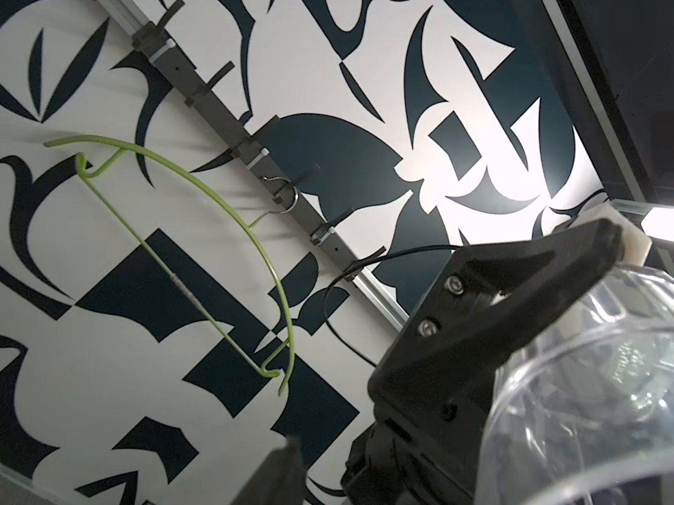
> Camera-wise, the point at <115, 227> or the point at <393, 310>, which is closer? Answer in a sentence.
The nearer one is the point at <115, 227>.
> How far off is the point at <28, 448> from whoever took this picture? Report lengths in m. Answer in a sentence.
The camera is 0.603 m from the point at <28, 448>.
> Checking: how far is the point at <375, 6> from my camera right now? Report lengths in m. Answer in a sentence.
I'd say 0.599 m.
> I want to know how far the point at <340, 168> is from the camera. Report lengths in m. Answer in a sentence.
It's roughly 0.634 m from the lens.
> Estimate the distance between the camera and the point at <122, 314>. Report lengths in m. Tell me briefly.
Depth: 0.598 m.
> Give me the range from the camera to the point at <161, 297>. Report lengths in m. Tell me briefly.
Close to 0.606 m.
